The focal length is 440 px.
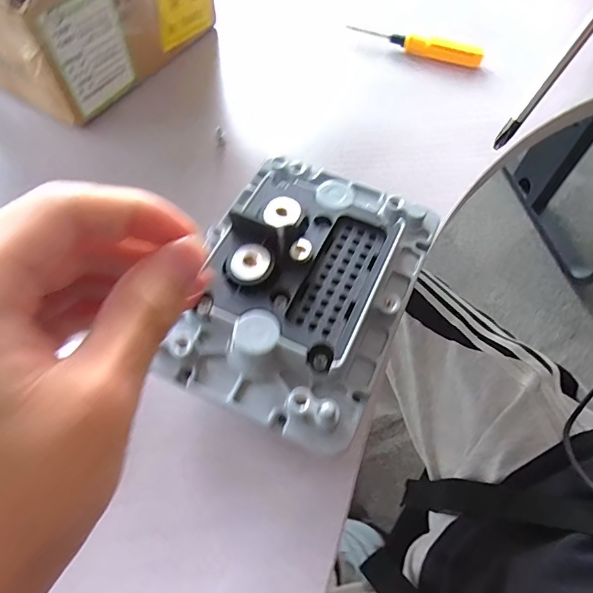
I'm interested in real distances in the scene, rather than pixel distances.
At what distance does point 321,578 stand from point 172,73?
39.4 centimetres

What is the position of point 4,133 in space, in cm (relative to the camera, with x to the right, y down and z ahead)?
(-25.6, -14.4, 38.4)

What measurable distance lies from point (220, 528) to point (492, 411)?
331mm

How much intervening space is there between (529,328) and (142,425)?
103.6 centimetres

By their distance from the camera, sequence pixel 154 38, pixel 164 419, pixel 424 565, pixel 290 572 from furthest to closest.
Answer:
pixel 424 565 > pixel 154 38 > pixel 164 419 > pixel 290 572

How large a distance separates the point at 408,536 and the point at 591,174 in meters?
1.202

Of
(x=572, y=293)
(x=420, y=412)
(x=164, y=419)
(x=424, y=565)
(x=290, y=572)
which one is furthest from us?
(x=572, y=293)

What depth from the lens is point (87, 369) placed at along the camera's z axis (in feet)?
0.350

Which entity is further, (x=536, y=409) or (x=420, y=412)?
(x=420, y=412)

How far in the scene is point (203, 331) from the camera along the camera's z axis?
216 mm

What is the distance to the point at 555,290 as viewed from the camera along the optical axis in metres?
1.093

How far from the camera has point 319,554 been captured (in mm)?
205

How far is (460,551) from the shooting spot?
1.246 feet

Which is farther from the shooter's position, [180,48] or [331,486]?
[180,48]

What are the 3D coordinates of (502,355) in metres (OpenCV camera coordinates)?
(0.216, 0.062, 0.459)

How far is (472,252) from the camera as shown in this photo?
1.135m

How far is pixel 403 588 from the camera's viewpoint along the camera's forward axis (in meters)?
0.408

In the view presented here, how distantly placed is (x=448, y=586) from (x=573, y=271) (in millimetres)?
982

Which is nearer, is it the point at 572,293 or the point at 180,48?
the point at 180,48

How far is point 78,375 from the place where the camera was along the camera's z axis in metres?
0.105

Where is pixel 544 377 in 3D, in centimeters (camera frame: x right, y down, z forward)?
(24.7, 8.0, 43.6)

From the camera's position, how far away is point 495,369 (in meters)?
0.463

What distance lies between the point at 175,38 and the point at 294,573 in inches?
15.91
